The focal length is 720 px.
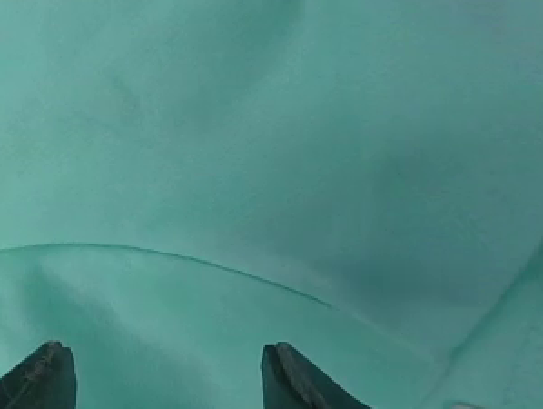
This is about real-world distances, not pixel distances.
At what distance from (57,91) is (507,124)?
109mm

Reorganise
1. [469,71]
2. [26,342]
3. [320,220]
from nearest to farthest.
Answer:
[469,71] < [320,220] < [26,342]

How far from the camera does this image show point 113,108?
0.602 feet

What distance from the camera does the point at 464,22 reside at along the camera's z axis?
0.162 metres

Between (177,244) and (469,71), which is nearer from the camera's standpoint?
(469,71)

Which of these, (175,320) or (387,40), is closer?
(387,40)

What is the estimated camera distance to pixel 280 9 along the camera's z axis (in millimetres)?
170

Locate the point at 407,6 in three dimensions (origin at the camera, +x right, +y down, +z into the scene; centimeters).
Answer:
(2.9, -4.2, 16.3)

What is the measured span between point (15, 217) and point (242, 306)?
0.236 ft

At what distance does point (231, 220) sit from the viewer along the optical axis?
189 millimetres

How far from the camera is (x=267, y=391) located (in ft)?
0.458

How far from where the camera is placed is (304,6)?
16.9 cm

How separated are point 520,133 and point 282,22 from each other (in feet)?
0.190

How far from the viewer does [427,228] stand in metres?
0.177

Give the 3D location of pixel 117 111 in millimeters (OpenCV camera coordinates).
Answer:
(-40, -24, 184)

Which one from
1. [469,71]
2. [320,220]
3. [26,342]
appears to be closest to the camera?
[469,71]

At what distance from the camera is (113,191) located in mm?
194

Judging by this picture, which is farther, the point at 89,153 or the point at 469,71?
the point at 89,153

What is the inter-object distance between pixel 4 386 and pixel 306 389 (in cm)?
4.8

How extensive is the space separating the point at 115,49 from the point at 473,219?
9.5cm

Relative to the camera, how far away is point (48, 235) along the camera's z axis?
203mm

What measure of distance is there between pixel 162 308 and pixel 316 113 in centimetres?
7.1

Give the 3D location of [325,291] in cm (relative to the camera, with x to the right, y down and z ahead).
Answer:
(1.4, 2.3, 18.9)
